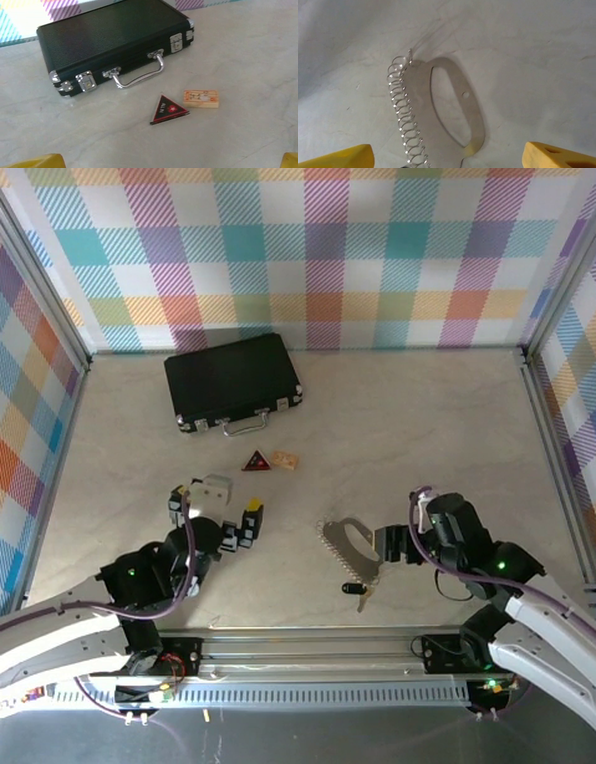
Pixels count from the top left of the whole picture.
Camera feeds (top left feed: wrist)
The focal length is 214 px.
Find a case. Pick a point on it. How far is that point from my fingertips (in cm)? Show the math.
Where the fingertips would meet: at (172, 165), depth ≈ 9.3 cm
Case: at (113, 35), depth ≈ 42.3 cm
Ahead = object depth - fingertip depth = 42.3 - 9.3 = 33.0 cm
Right of the fingertips ≈ -11.4 cm
Down from the fingertips ≈ -13.3 cm
Total distance = sqrt(ahead^2 + right^2 + down^2) = sqrt(33.0^2 + (-11.4)^2 + (-13.3)^2) = 37.4 cm
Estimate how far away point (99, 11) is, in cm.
50.5
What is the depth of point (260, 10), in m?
0.588
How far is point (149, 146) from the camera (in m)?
0.322
